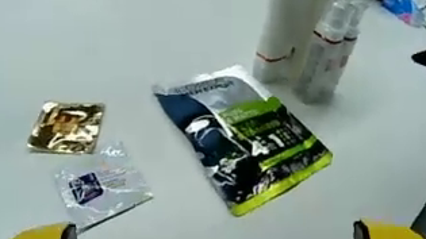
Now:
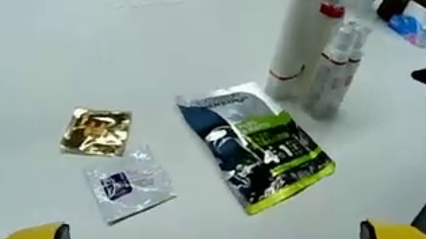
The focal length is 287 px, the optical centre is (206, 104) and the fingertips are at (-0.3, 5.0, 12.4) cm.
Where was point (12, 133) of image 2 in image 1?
out of view
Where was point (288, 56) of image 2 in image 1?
[276, 36]
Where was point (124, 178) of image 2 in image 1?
[94, 179]
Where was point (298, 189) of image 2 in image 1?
[290, 185]
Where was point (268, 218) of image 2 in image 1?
[257, 218]
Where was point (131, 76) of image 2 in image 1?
[107, 64]
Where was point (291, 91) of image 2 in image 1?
[280, 73]
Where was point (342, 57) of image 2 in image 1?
[337, 35]
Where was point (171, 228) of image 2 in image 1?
[148, 234]
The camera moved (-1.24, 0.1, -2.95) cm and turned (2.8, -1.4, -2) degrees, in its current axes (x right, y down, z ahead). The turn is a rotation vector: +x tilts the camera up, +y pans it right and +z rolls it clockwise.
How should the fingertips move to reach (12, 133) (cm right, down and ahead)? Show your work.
In image 1: out of view, so can't triangulate
Estimated depth ~ 24.8 cm
Right of the camera ~ -20.2 cm
Down from the camera ~ 3.0 cm
Offset = (right, down, depth) - fingertips = (-20.2, 3.0, 24.8) - (-0.3, 5.0, 12.4) = (-19.9, -2.0, 12.4) cm
Is that point where the fingertips would close? no
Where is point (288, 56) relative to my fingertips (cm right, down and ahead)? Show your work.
In image 1: (276, 36)
Lens distortion: small
Corrected for the turn = (276, 36) rotated by (-2.8, 1.4, 2) degrees = (285, 53)
Parallax in x = 285 - 288 = -3 px, too small to triangulate
Estimated depth ~ 32.7 cm
Right of the camera ~ 9.8 cm
Down from the camera ~ -5.8 cm
Offset = (right, down, depth) - fingertips = (9.8, -5.8, 32.7) - (-0.3, 5.0, 12.4) = (10.1, -10.8, 20.3) cm
Is that point where the fingertips would close? no
